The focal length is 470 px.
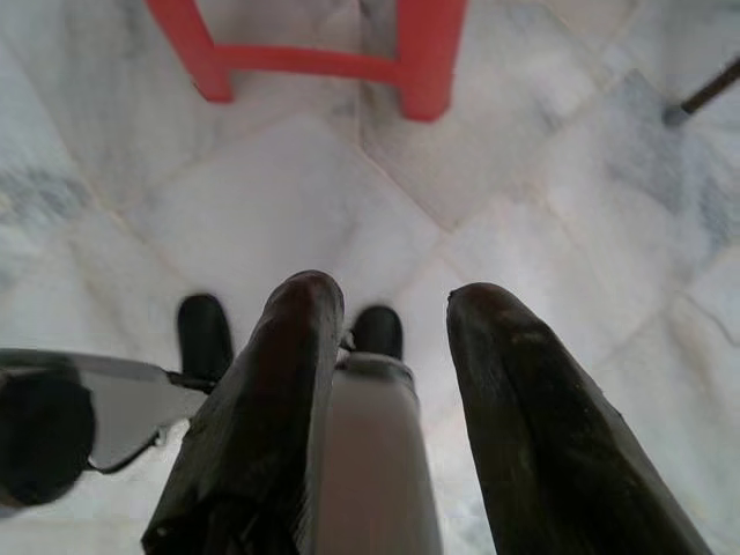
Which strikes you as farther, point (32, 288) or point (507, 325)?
point (32, 288)

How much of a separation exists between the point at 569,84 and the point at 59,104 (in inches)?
27.65

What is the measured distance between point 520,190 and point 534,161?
4.4cm

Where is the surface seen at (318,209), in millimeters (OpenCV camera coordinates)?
(-64, -83, 642)

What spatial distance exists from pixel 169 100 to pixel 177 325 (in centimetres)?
31.1

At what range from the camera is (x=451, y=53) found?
18.77 inches

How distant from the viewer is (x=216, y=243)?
0.65 m

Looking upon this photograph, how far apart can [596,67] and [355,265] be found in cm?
42.3

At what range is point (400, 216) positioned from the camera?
0.64 metres

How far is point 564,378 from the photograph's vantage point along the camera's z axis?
6.4 centimetres

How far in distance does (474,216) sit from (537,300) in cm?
14.3

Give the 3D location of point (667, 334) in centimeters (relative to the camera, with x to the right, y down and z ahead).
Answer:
(41.9, 8.9, 63.9)

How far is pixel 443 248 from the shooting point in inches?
25.15

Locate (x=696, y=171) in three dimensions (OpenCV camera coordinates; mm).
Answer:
(453, -135, 631)

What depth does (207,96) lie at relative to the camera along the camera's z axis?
625 mm

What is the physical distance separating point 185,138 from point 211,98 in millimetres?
65

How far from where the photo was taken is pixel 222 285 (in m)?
0.65

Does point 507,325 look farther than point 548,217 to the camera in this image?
No

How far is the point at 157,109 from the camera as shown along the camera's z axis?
2.114 feet

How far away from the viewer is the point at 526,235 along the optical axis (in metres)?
0.64

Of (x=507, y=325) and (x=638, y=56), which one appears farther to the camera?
(x=638, y=56)
